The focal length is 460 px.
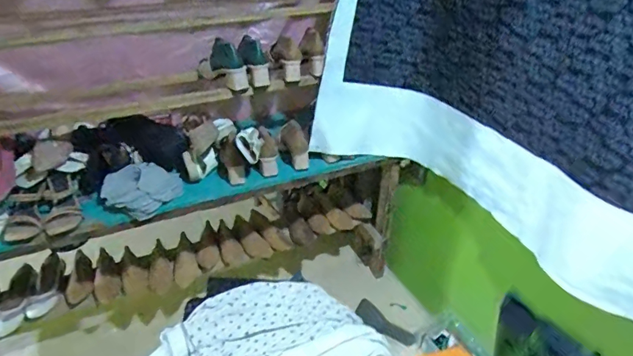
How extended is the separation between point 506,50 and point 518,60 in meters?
0.044

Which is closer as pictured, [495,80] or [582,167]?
[582,167]

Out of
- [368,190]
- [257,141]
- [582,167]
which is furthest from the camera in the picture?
[368,190]

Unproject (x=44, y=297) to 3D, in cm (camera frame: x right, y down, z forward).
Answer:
(-78.2, 34.5, 131.0)

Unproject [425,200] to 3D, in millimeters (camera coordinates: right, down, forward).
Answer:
(378, 79, 1579)

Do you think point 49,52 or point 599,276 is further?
point 49,52

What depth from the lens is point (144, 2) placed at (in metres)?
1.142

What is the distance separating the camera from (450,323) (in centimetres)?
159.2

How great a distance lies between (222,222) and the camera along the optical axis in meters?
1.747

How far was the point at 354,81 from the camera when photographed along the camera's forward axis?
1.370m

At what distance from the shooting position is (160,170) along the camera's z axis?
132.0cm

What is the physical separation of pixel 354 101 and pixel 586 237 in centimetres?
72.6

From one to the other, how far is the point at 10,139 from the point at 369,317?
1274mm

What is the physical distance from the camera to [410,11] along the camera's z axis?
1.304 m

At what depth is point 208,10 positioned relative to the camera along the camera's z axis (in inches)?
50.54

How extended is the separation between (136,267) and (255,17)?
2.990 ft

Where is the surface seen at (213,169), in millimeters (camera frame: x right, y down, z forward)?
(-304, -24, 1338)

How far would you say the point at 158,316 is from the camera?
5.530 ft

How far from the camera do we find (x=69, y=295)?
1.373 metres

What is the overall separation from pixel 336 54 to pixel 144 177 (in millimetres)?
642

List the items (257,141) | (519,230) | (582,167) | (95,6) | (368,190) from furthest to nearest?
(368,190), (257,141), (519,230), (95,6), (582,167)

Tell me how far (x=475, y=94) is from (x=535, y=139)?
0.213 meters
